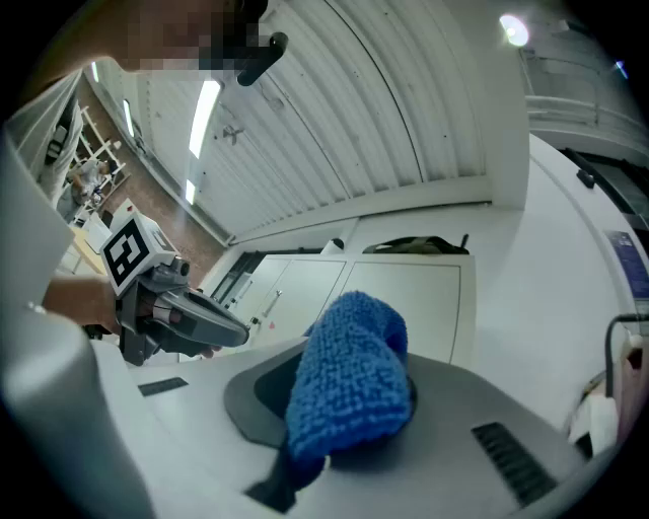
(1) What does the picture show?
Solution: A fisheye view shows a blue knitted item at a gripper in a white room, with a person's hand holding a device that has a black-and-white marker.
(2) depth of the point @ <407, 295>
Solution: 11.3 inches.
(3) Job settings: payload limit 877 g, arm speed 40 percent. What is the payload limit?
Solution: The payload limit is 877 g.
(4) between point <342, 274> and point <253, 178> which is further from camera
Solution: The farther one is point <253, 178>.
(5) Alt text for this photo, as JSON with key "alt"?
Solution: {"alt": "Fisheye wrist view of a blue knitted item held at a gripper, with white cabinets and a hand-held device behind"}
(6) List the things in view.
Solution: Blue knitted item, gripper, hand-held device with a black-and-white marker, white cabinets, ceiling lights, black cable
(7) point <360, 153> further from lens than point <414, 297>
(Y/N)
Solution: Y
